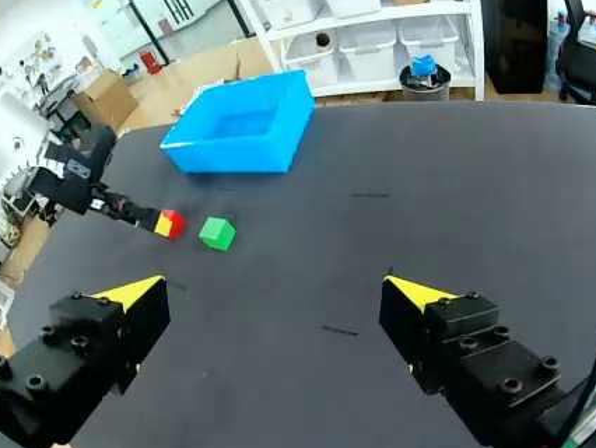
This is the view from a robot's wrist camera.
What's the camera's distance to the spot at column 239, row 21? It's 2.882 meters away.
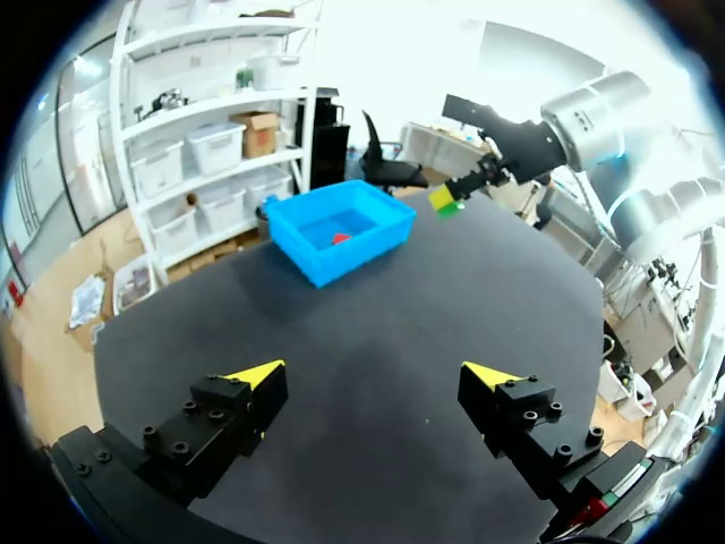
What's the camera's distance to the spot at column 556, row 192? It's 2.050 meters away.
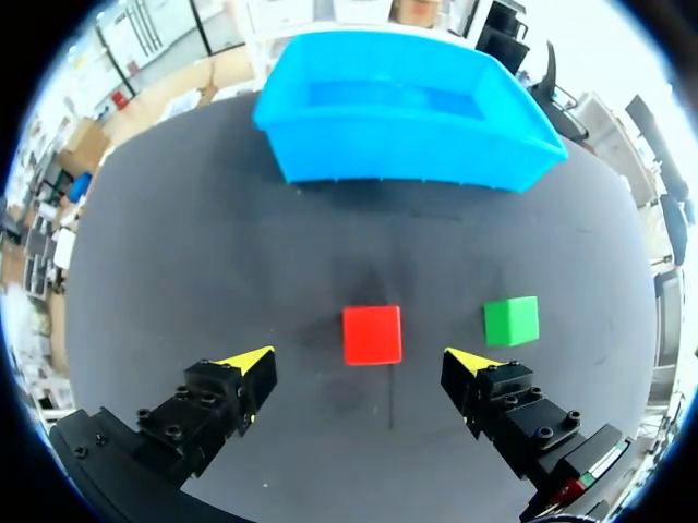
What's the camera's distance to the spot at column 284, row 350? It's 0.135 meters away.
